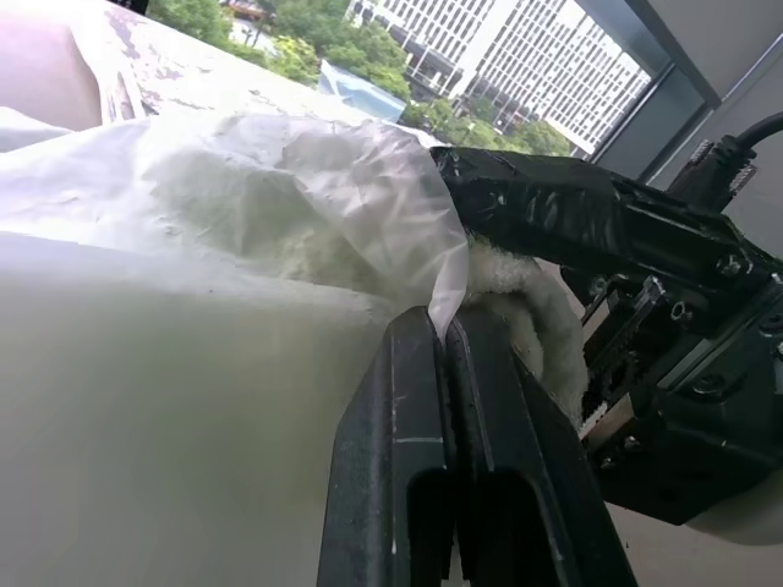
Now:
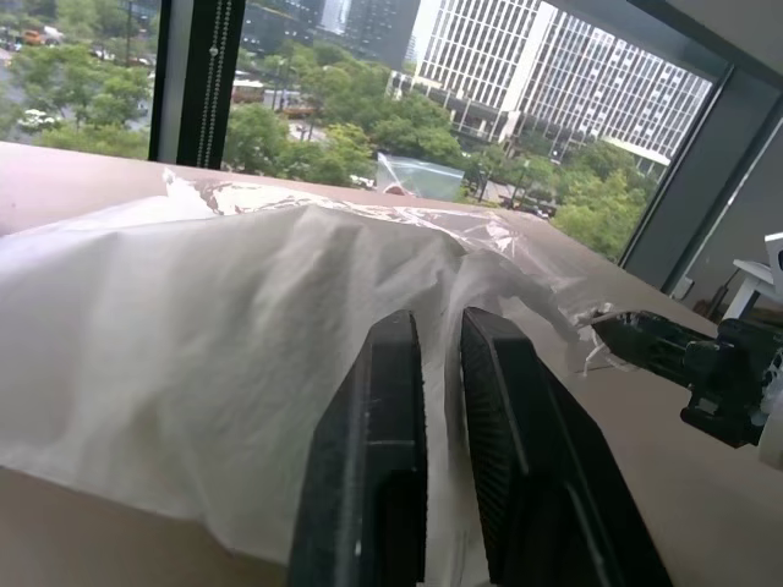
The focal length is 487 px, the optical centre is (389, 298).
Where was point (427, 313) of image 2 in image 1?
moved
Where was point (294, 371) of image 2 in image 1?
moved
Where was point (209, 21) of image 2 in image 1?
out of view
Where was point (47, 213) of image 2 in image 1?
out of view
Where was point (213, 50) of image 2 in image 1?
out of view
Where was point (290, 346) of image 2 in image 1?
moved
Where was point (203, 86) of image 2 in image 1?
out of view
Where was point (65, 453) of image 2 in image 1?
out of view
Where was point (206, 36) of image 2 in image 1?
out of view
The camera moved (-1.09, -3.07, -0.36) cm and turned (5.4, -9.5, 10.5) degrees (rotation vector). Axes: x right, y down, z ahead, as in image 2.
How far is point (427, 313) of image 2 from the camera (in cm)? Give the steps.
In image 1: it moved, so can't triangulate
Estimated depth ≈ 10.9 cm
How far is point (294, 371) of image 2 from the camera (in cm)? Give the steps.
In image 1: it moved, so can't triangulate
Estimated depth ≈ 11.0 cm
